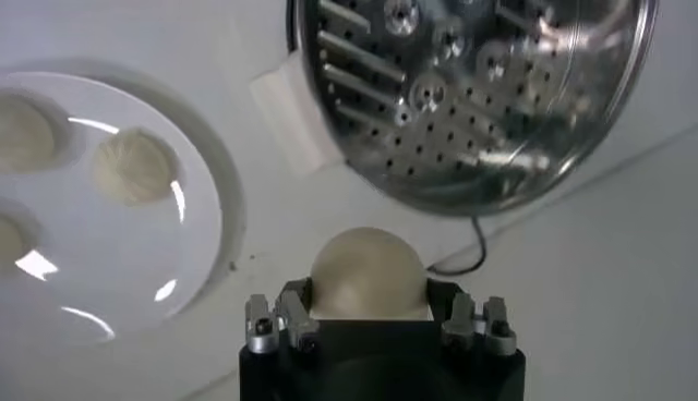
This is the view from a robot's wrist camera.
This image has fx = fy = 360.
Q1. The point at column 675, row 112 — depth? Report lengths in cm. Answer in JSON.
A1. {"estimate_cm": 61.2}

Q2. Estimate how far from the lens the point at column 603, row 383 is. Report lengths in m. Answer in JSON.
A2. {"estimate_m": 0.785}

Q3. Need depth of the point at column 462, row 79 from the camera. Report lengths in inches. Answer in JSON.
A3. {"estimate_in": 13.4}

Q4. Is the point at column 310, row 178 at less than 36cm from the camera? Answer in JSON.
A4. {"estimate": false}

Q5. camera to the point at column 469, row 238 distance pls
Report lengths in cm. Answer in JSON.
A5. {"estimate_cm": 57.5}

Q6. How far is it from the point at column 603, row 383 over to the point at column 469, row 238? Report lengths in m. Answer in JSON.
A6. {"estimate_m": 0.546}

